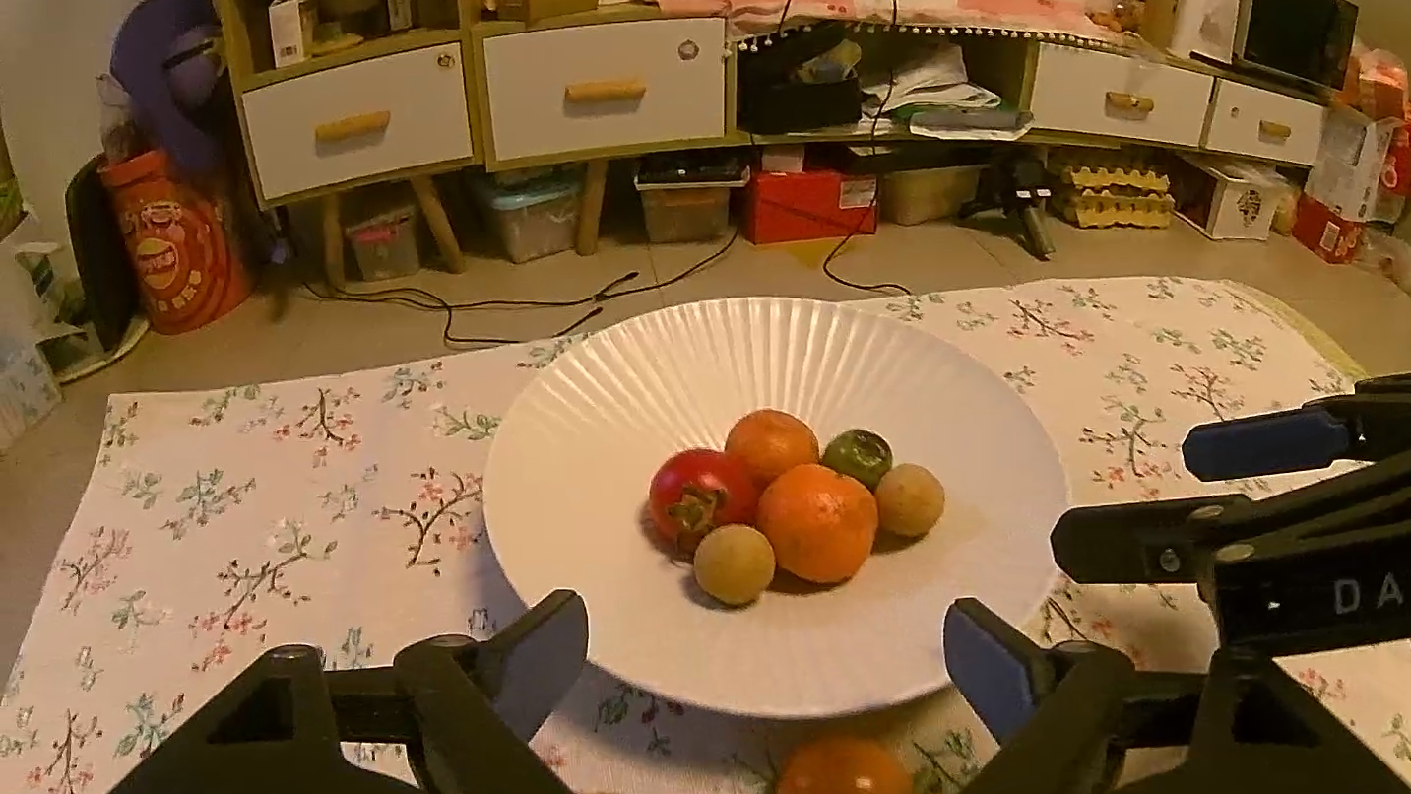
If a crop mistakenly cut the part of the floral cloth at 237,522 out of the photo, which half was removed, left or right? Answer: Left
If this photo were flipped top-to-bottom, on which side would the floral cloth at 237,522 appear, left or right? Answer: Left
